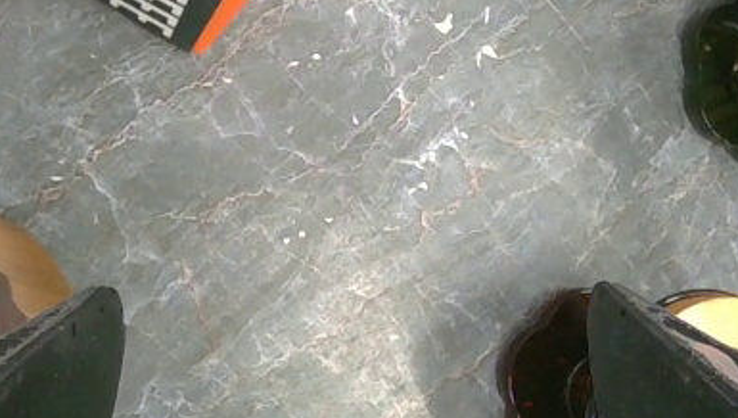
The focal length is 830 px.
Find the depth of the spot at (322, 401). approx. 0.360 metres
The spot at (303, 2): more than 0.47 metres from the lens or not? no
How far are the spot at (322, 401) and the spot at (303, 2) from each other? approx. 0.174 metres
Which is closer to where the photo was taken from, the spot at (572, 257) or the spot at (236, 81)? the spot at (236, 81)
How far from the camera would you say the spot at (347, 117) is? approx. 0.367 metres
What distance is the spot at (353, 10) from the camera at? approx. 0.370 metres
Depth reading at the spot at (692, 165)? approx. 0.431 metres
